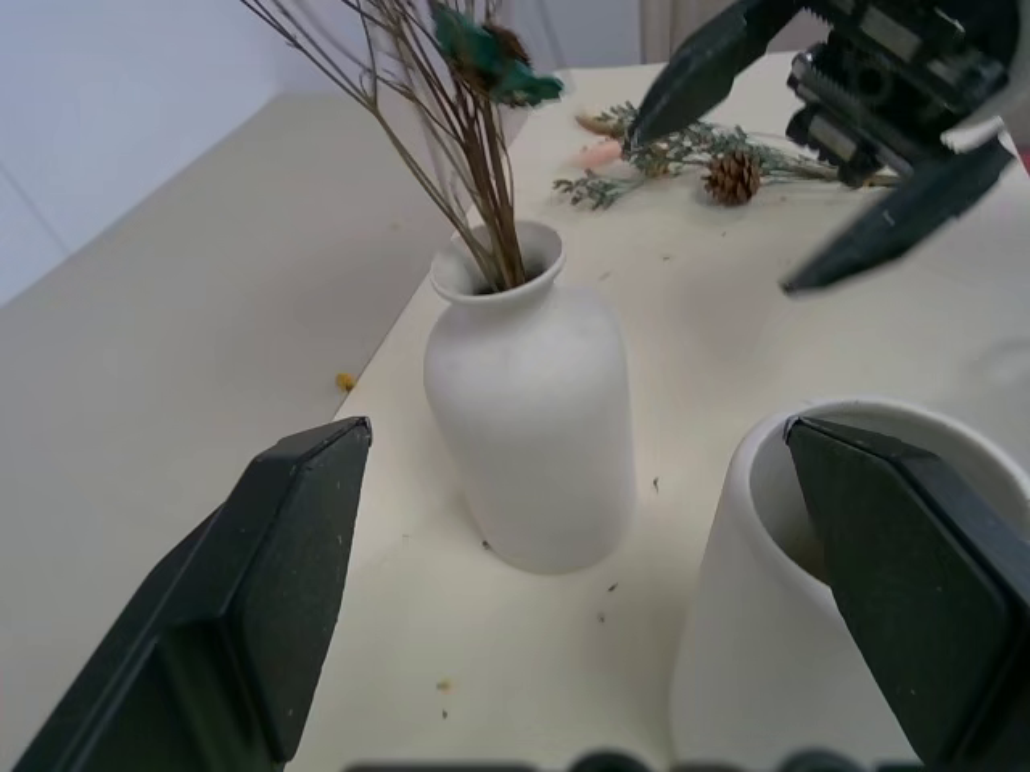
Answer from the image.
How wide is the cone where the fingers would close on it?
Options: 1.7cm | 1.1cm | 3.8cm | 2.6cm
3.8cm
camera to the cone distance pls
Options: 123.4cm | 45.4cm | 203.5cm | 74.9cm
45.4cm
